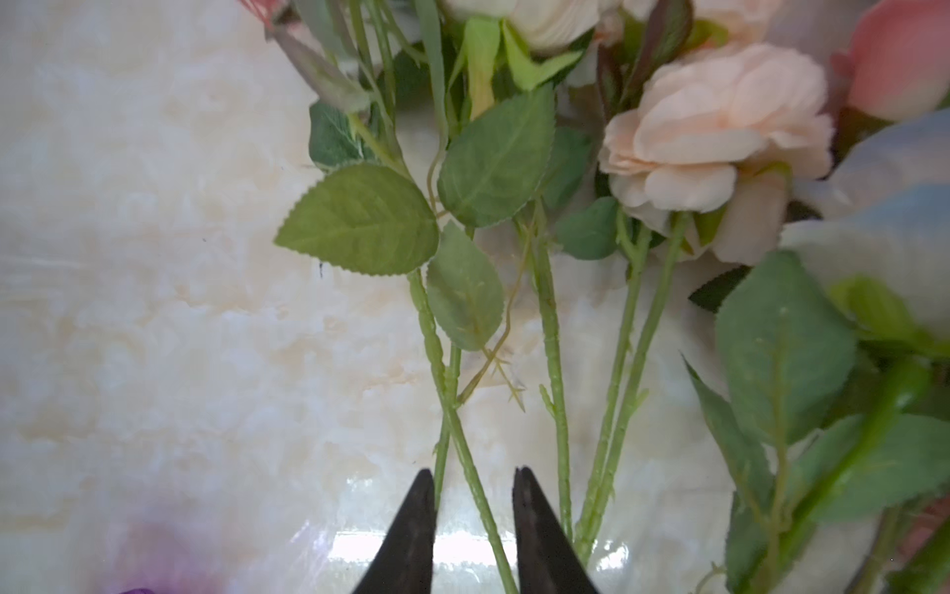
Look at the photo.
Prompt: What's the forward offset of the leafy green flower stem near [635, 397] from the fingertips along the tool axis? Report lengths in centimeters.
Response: Roughly 6.1 centimeters.

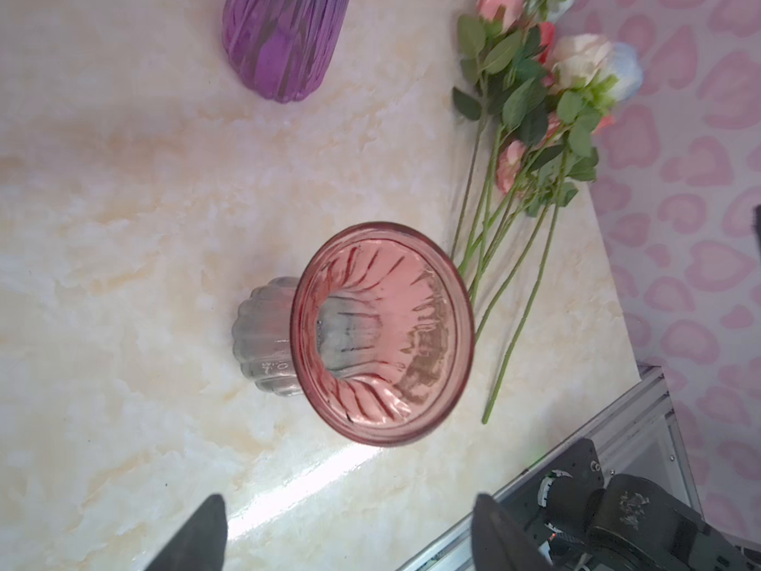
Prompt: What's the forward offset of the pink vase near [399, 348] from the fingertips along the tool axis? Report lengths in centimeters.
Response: Roughly 10.9 centimeters.

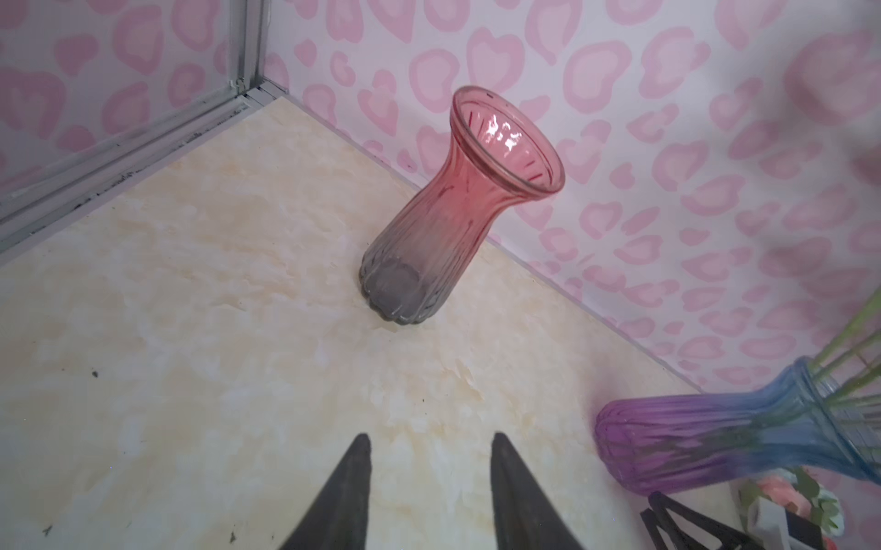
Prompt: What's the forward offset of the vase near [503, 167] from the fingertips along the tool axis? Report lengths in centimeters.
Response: Roughly 13.8 centimeters.

